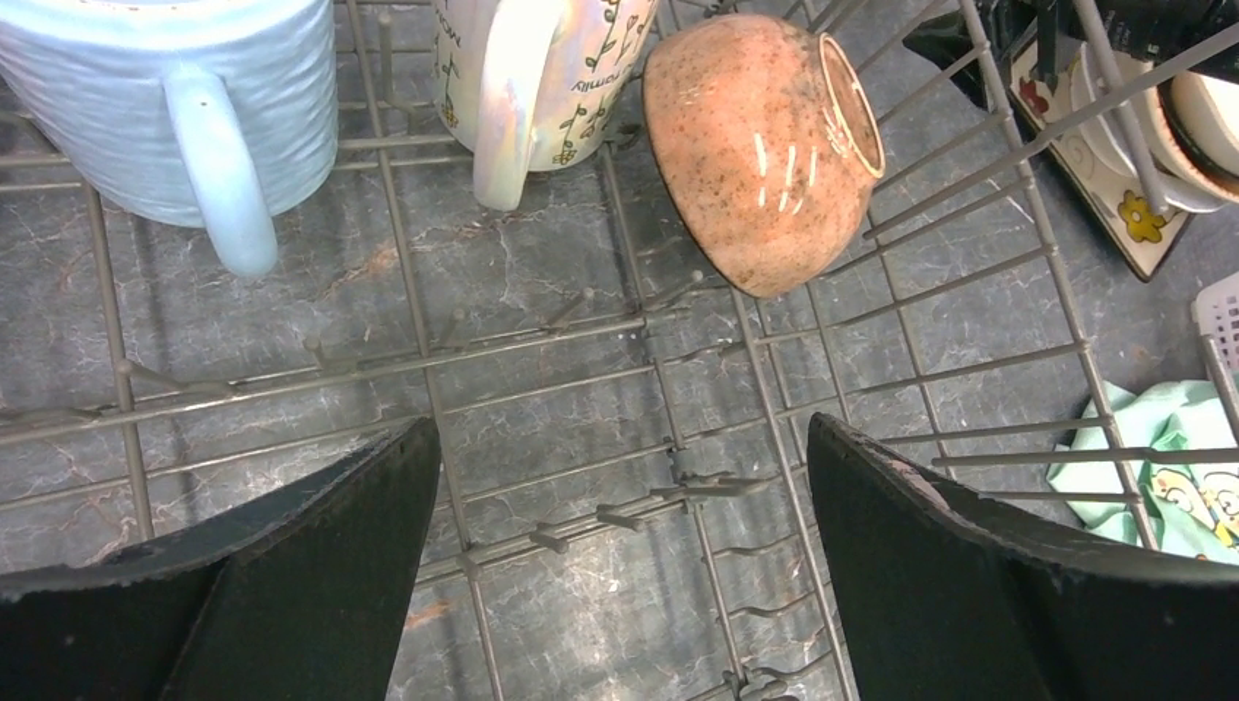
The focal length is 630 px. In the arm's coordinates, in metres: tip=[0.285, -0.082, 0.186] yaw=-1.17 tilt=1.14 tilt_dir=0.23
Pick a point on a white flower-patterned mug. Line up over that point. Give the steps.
White flower-patterned mug: pixel (528, 60)
Where the gripper would land: (499, 467)
Error right in the image: about -0.020 m, ignoring height (the point only appears right of the landing spot because of the viewpoint)
Error up in the image: about 0.118 m
Image right, in the arm's axes = (cos(yaw), sin(yaw)) = (cos(-1.17), sin(-1.17)) = (0.390, -0.921)
Image up, in the arm's axes = (-sin(yaw), cos(yaw)) = (0.921, 0.390)
Move = error right * image right + error up * image up = -0.020 * (0.390, -0.921) + 0.118 * (0.921, 0.390) = (0.101, 0.064) m
New position = tip + move = (0.285, -0.082) + (0.101, 0.064) = (0.386, -0.018) m
Length of the move = sqrt(0.101^2 + 0.064^2) = 0.120 m
Lined up before moving (within 0.02 m)? 0.120 >= 0.02, so no
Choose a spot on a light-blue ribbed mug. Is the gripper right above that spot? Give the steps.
Light-blue ribbed mug: pixel (161, 75)
Where the gripper would land: (499, 467)
Error right in the image: about -0.119 m
Error up in the image: about 0.099 m
Image right, in the arm's axes = (cos(yaw), sin(yaw)) = (cos(-1.17), sin(-1.17)) = (0.390, -0.921)
Image up, in the arm's axes = (-sin(yaw), cos(yaw)) = (0.921, 0.390)
Move = error right * image right + error up * image up = -0.119 * (0.390, -0.921) + 0.099 * (0.921, 0.390) = (0.045, 0.148) m
New position = tip + move = (0.285, -0.082) + (0.045, 0.148) = (0.330, 0.066) m
Length of the move = sqrt(0.045^2 + 0.148^2) = 0.155 m
Lined up (within 0.02 m)? 0.155 >= 0.02, so no
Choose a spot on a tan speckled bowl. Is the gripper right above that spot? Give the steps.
Tan speckled bowl: pixel (761, 146)
Where the gripper would land: (499, 467)
Error right in the image: about 0.073 m
Error up in the image: about 0.115 m
Image right, in the arm's axes = (cos(yaw), sin(yaw)) = (cos(-1.17), sin(-1.17)) = (0.390, -0.921)
Image up, in the arm's axes = (-sin(yaw), cos(yaw)) = (0.921, 0.390)
Move = error right * image right + error up * image up = 0.073 * (0.390, -0.921) + 0.115 * (0.921, 0.390) = (0.134, -0.022) m
New position = tip + move = (0.285, -0.082) + (0.134, -0.022) = (0.419, -0.104) m
Length of the move = sqrt(0.134^2 + (-0.022)^2) = 0.136 m
Lined up (within 0.02 m)? 0.136 >= 0.02, so no
